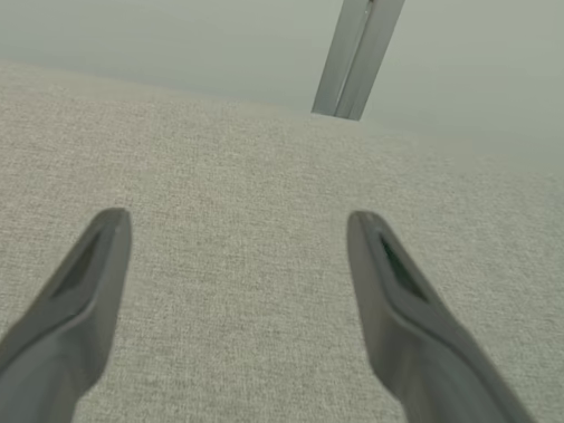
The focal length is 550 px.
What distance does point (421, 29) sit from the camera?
0.736 meters

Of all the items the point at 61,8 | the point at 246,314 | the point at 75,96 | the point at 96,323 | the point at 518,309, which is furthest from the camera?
the point at 61,8

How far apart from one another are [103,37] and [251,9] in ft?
0.662

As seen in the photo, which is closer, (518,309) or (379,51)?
(518,309)

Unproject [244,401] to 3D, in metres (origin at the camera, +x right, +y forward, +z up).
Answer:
(-0.015, 0.214, -0.075)

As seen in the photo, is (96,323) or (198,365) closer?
(96,323)

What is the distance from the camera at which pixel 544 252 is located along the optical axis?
1.157 feet

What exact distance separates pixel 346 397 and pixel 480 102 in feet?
2.205

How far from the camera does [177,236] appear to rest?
0.279 metres

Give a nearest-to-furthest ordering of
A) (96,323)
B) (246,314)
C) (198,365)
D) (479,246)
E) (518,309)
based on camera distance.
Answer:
(96,323) → (198,365) → (246,314) → (518,309) → (479,246)

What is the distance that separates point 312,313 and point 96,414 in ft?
0.356

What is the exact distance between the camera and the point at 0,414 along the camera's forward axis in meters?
0.063

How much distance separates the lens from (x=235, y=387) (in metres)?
0.218

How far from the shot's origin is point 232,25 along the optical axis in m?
0.708

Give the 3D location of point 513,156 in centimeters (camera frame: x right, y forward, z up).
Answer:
(19.8, 49.1, 4.8)

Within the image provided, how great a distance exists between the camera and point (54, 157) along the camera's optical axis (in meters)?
0.310

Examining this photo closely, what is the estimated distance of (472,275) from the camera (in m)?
0.315

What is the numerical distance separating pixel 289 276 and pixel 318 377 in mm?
59

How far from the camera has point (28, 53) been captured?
0.701m

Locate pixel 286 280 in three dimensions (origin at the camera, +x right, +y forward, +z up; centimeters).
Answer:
(0.2, 27.3, -3.4)

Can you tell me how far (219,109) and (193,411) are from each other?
0.277 m

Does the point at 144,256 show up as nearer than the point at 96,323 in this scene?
No

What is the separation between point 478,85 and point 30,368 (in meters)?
0.806
